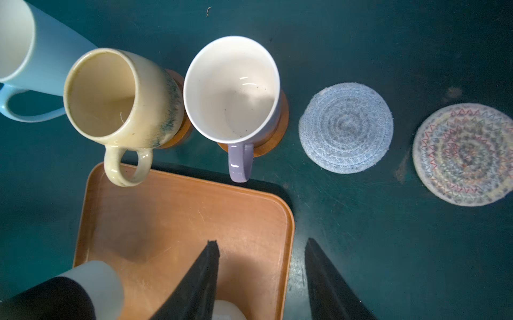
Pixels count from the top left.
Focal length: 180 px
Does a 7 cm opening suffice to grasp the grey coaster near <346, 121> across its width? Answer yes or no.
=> no
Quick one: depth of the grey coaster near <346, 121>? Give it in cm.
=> The grey coaster near <346, 121> sits about 22.6 cm away.
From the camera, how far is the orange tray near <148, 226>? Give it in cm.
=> Maybe 25.9 cm.
